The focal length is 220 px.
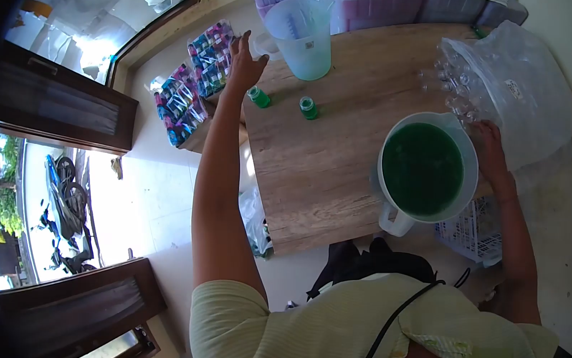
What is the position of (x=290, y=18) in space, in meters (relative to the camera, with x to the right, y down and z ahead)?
(-0.002, -0.403, 0.451)

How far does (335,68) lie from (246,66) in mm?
311

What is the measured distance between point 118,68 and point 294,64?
2239mm

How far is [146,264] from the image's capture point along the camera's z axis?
1.501 m

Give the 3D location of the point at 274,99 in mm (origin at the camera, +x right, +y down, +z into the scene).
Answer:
(-37, -228, 611)

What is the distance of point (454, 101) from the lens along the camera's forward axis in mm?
459

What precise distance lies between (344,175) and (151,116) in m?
1.846

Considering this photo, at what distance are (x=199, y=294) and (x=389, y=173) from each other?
33.5cm

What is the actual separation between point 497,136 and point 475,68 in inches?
10.41

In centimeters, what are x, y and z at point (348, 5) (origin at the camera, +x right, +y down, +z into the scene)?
(15.7, -48.9, 46.0)

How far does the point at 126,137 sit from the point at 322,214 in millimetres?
2066

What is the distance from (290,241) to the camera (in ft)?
1.857

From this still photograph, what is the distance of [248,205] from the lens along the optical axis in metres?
1.032

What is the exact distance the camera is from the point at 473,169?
0.264 metres

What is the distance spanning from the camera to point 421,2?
418 mm

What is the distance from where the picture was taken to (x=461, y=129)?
0.873 ft

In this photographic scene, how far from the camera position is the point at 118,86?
168.5cm

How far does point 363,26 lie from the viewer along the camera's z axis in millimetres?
548
